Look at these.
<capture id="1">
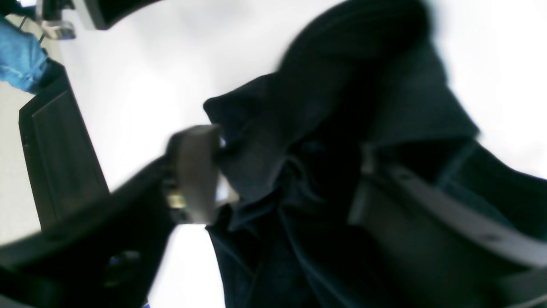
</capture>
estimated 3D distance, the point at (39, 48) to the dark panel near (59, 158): 35.0 centimetres
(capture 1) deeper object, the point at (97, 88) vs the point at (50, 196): the point at (50, 196)
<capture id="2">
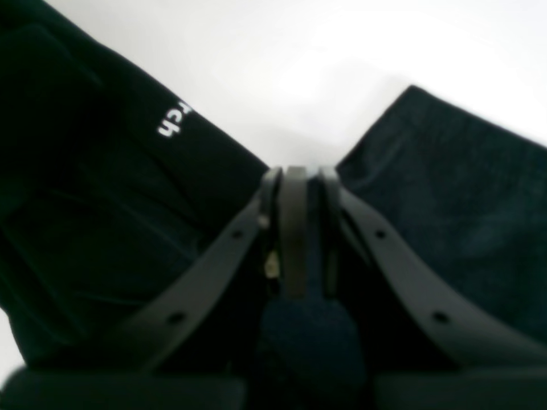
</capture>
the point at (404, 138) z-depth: 17.4 centimetres
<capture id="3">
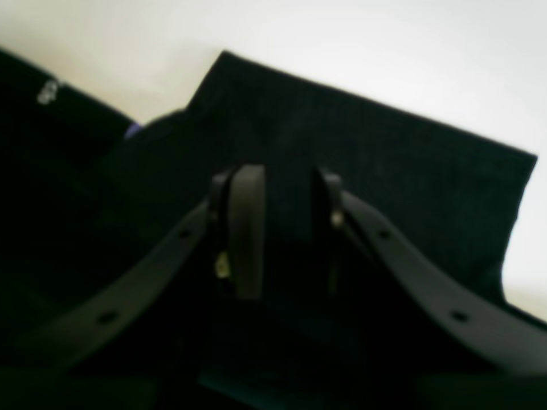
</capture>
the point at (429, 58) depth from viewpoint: 22.2 centimetres
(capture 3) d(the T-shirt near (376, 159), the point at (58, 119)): 22.8 centimetres
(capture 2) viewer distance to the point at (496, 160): 15.8 centimetres
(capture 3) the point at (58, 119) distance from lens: 22.7 centimetres
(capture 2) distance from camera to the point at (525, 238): 15.2 centimetres
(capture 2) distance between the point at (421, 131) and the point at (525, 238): 8.0 centimetres
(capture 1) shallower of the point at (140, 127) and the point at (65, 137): the point at (140, 127)
